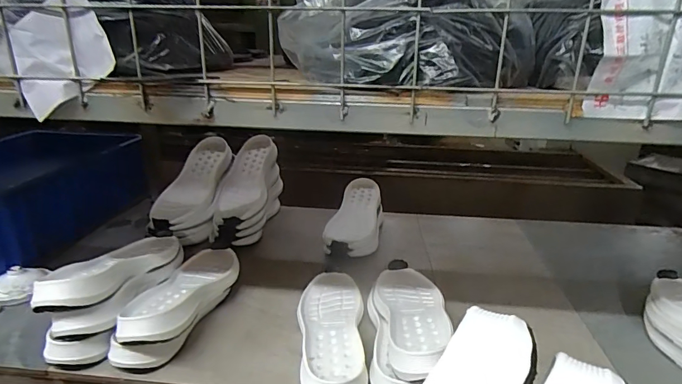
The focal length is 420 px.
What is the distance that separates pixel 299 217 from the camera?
3.567 ft

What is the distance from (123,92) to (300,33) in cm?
19.6

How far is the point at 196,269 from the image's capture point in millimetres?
781

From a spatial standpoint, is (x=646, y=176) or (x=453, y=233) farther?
(x=646, y=176)

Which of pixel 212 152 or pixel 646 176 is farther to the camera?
pixel 646 176

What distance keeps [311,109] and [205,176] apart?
2.331 ft

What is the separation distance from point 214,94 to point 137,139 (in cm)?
89.2

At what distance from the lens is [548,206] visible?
1830 mm

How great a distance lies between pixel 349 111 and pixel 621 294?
690 millimetres

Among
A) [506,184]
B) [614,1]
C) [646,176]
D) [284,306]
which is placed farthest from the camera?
[646,176]

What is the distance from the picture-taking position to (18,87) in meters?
0.45

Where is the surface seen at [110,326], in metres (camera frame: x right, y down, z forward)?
(-0.322, 0.188, 0.588)

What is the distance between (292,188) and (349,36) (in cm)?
151.6

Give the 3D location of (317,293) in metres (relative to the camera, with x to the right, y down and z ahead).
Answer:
(-0.042, 0.178, 0.740)

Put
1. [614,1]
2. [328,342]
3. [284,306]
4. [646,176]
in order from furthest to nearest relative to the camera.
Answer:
[646,176], [284,306], [328,342], [614,1]

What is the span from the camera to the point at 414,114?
0.41m

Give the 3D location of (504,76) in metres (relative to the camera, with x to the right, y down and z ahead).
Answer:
(0.156, -0.110, 0.402)

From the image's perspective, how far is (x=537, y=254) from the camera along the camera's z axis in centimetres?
98.5

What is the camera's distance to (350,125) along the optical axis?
0.42 metres

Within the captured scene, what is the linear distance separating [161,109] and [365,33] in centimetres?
22.3

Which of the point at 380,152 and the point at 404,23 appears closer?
the point at 404,23

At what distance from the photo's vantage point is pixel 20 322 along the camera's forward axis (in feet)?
2.26

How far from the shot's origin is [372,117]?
411 millimetres
